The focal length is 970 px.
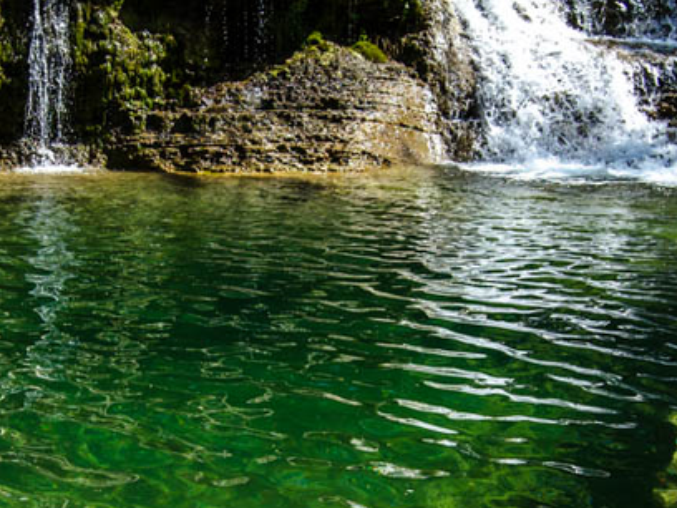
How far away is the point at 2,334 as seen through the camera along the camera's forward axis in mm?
6110

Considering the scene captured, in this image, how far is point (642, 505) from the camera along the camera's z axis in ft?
13.2

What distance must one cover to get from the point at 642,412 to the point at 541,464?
951 mm

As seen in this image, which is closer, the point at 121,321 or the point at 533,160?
the point at 121,321

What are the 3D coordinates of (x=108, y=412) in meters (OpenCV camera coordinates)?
(-1.17, 0.81, 4.75)

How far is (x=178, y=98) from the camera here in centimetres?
1768

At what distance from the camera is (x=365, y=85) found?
1837 centimetres

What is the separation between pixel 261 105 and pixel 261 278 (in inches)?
402

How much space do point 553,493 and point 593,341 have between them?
2.47 meters

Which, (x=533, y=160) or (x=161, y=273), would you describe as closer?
(x=161, y=273)

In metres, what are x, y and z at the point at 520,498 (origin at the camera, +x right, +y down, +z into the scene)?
(0.71, 1.00, 4.02)

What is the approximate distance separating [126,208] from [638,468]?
873cm

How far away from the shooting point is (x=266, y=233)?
33.9 ft

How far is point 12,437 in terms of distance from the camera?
14.3 ft

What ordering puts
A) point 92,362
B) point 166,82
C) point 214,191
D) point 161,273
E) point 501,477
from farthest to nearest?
point 166,82, point 214,191, point 161,273, point 92,362, point 501,477

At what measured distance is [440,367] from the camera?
5718 millimetres

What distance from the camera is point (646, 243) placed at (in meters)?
10.2

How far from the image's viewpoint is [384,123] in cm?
1817

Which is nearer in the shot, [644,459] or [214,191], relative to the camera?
[644,459]

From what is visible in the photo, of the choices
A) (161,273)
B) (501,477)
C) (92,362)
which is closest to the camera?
(501,477)

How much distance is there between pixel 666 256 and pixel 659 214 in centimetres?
294

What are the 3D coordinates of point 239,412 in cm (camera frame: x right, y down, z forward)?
(-51, 81, 485)

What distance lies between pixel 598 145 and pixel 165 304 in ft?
42.7
